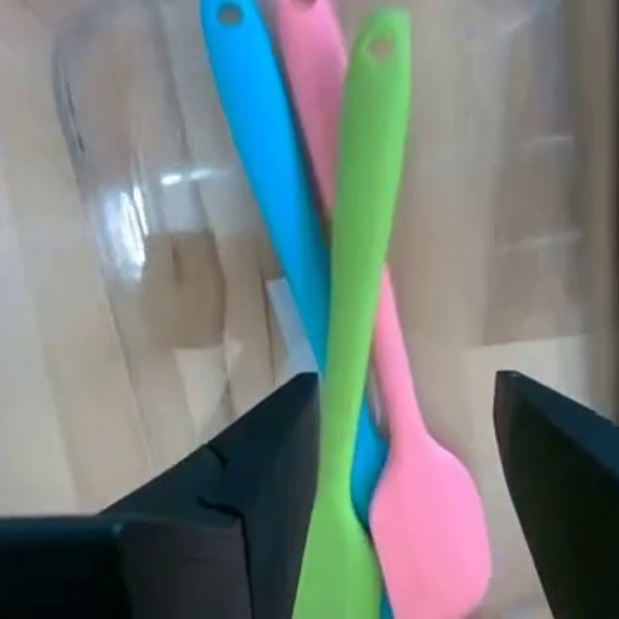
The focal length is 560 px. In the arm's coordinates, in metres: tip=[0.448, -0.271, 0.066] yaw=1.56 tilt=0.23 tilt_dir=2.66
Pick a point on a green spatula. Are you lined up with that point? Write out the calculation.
Green spatula: at (353, 327)
Where the gripper would land: (378, 336)
Offset right in the image ≈ -0.008 m
Offset up in the image ≈ 0.003 m
Image right, in the arm's axes = (cos(yaw), sin(yaw)) = (cos(1.56), sin(1.56)) = (0.011, 1.000)
Image up, in the arm's axes = (-sin(yaw), cos(yaw)) = (-1.000, 0.011)
Move = offset right · image right + offset up · image up = -0.008 · (0.011, 1.000) + 0.003 · (-1.000, 0.011) = (-0.003, -0.008) m
Target = tip + move = (0.448, -0.271) + (-0.003, -0.008) = (0.445, -0.279) m
Length of the move = √((-0.003)² + (-0.008)²) = 0.009 m
Lined up (within 0.02 m)? 0.009 < 0.02, so yes
